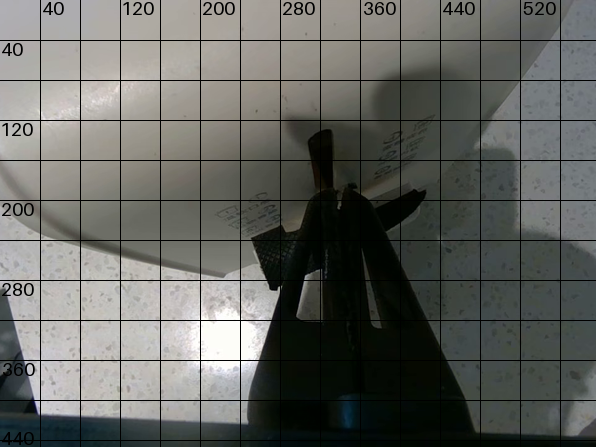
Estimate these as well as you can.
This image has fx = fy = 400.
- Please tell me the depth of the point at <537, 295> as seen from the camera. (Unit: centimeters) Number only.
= 20.1
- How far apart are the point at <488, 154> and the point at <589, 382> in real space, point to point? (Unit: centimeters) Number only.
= 12.6
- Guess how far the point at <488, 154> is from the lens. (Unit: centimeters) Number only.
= 20.6
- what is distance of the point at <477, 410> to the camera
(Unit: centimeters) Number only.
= 20.0
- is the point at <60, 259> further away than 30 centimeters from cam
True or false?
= false
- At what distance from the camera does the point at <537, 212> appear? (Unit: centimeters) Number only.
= 20.4
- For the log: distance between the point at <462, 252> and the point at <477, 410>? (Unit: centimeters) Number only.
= 8.1
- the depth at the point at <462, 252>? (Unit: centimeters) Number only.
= 20.4
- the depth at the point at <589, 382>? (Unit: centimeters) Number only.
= 19.8
